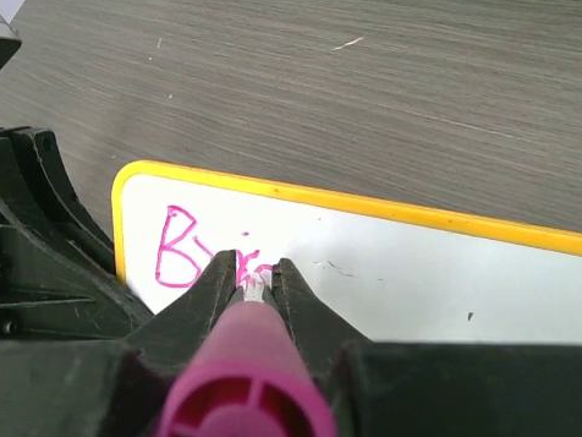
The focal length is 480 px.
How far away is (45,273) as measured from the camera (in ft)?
0.708

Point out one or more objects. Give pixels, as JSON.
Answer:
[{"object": "magenta marker", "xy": [243, 407]}]

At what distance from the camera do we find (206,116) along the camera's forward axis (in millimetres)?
389

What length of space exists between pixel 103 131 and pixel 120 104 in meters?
0.029

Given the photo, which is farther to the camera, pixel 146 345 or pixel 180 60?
pixel 180 60

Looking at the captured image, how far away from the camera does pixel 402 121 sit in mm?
330

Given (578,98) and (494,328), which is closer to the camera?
(494,328)

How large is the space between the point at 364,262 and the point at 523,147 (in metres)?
0.180

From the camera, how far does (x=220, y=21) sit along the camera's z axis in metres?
0.419

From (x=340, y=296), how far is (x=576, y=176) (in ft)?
0.610

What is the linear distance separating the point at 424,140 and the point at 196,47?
0.223 m

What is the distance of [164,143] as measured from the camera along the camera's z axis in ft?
1.293

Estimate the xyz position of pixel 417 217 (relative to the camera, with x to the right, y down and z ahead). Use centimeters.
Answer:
(4.2, 0.0, 16.1)

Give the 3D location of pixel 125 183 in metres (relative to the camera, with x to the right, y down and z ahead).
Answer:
(-0.076, -0.016, 0.214)

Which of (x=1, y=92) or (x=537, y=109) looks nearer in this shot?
(x=537, y=109)

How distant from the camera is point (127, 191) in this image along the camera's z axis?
0.215 metres

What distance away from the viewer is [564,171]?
0.286 metres

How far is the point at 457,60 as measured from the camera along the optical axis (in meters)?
0.331
